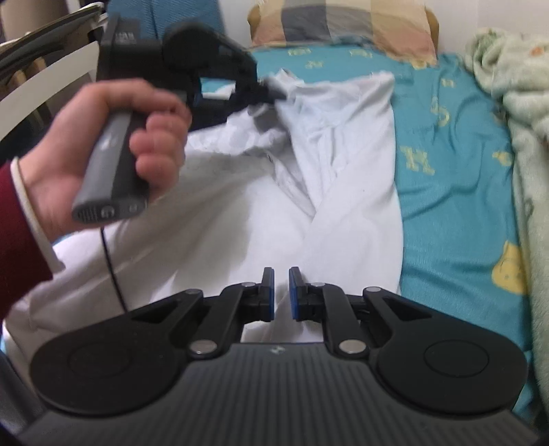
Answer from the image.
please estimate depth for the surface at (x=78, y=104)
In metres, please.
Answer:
around 0.106 m
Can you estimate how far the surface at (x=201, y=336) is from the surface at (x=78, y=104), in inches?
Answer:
around 5.7 in
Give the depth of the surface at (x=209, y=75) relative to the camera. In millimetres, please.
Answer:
around 194 mm
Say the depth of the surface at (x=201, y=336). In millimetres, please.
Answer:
around 60 mm
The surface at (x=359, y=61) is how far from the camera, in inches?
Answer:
around 23.7 in
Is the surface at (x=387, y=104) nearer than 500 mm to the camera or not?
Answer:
yep
